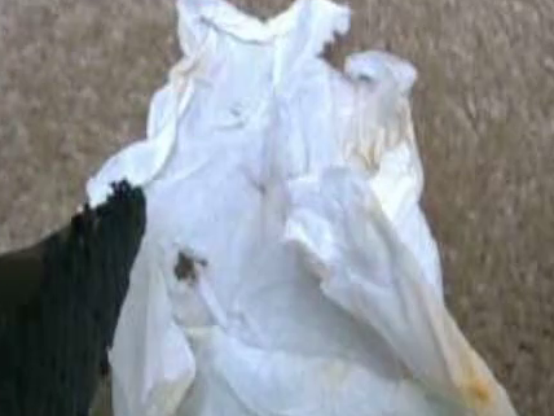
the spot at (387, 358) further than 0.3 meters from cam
no

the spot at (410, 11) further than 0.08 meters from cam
yes

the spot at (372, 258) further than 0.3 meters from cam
no

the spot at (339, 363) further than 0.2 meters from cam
no

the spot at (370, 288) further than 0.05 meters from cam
yes

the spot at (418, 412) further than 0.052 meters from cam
yes

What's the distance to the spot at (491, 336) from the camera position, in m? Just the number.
0.132

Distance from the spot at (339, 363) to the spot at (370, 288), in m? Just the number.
0.013

